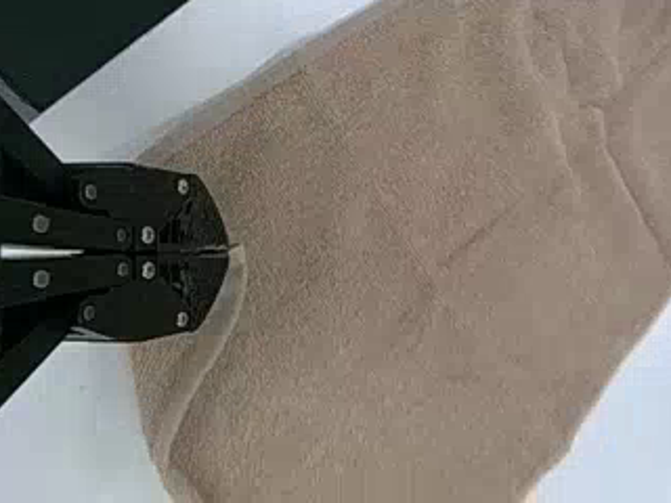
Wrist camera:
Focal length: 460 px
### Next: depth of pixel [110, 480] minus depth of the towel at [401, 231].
-5.0 cm

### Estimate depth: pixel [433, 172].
28.7 cm

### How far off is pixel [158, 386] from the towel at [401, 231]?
15.8 cm

